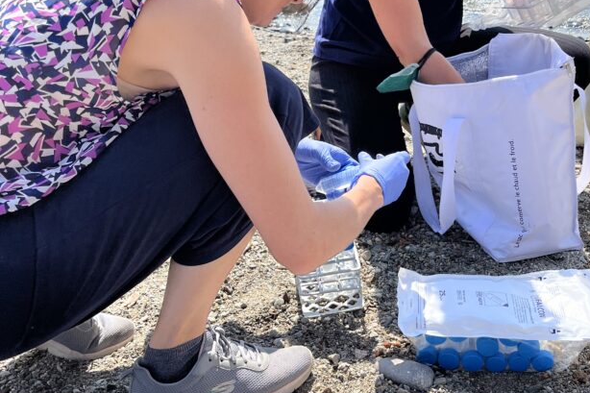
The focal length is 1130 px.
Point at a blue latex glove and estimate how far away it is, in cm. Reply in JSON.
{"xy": [320, 159], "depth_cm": 175.8}
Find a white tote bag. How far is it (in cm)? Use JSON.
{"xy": [503, 147], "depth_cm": 190.5}
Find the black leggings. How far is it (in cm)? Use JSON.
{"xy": [381, 114], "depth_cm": 216.3}
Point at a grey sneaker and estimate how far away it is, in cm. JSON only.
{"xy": [219, 382], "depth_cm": 162.4}
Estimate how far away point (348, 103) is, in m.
2.176
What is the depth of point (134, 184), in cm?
143.4
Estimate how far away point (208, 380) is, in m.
1.617
